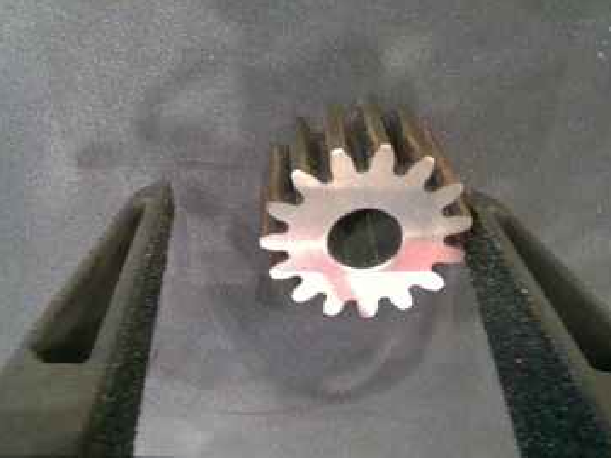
how far away is the surface at (159,62) from the camera in this shot
(in centimeters)
11.3
how far away is the surface at (395,14) from the camera in this shot
(in centimeters)
11.1
how far away is the surface at (145,135) from the camera in this shot
(in centimeters)
12.3
how far away is the surface at (28,99) from the camera in this shot
(in centimeters)
11.6
how far away is the surface at (119,74) from the camera in this shot
(in centimeters)
11.4
how far away is the surface at (80,417) from the camera in this shot
(in centimeters)
6.7
the depth at the surface at (123,257) (centimeters)?
9.9
The surface at (395,14) to the surface at (119,74), how far (centimeters)?
5.8
